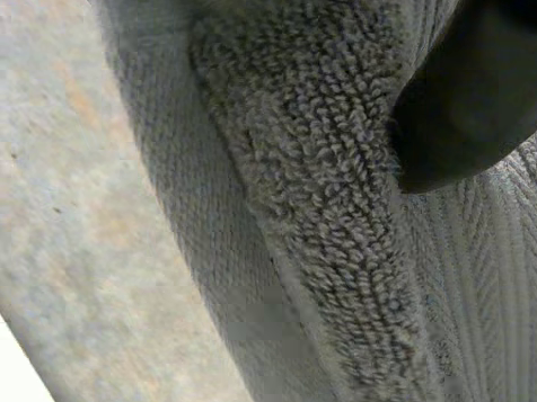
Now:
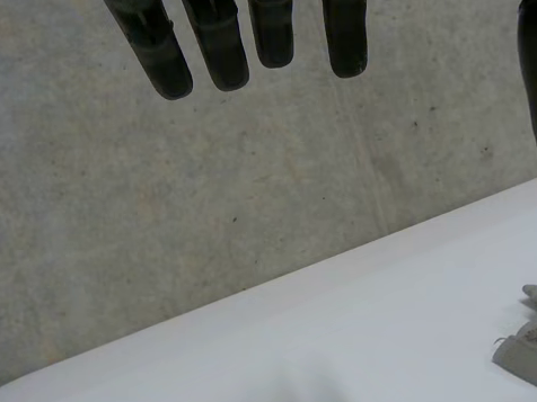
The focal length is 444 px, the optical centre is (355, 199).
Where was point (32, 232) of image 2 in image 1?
[166, 393]
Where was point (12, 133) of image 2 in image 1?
[136, 313]
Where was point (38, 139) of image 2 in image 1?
[157, 313]
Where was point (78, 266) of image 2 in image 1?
out of view
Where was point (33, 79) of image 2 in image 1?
[144, 264]
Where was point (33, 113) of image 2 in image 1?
[149, 292]
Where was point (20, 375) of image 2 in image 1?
out of view
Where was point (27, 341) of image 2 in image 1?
out of view
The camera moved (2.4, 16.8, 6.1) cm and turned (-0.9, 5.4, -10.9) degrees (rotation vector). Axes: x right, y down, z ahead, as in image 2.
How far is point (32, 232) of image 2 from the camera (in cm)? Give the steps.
In image 1: (166, 393)
Lens distortion: small
Without the rotation = (166, 393) rotated by (0.9, -5.4, 10.9) degrees = (81, 349)
Shift in y = 349 - 232 = 117 px
Pixels from centre = 349 - 199 = 150 px
Depth = (focal length * move down - pixels from centre * move ahead) / shift = (444 * 16.8 - 150 * 6.1) / 117 = (7459.2 - 915) / 117 = 6544.2 / 117 = 55.9 cm
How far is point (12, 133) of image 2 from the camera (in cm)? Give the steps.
In image 1: (136, 313)
Lens distortion: small
Without the rotation = (136, 313) rotated by (0.9, -5.4, 10.9) degrees = (64, 262)
Shift in y = 262 - 133 = 129 px
Pixels from centre = 262 - 199 = 63 px
Depth = (focal length * move down - pixels from centre * move ahead) / shift = (444 * 16.8 - 63 * 6.1) / 129 = (7459.2 - 384.3) / 129 = 7074.9 / 129 = 54.8 cm
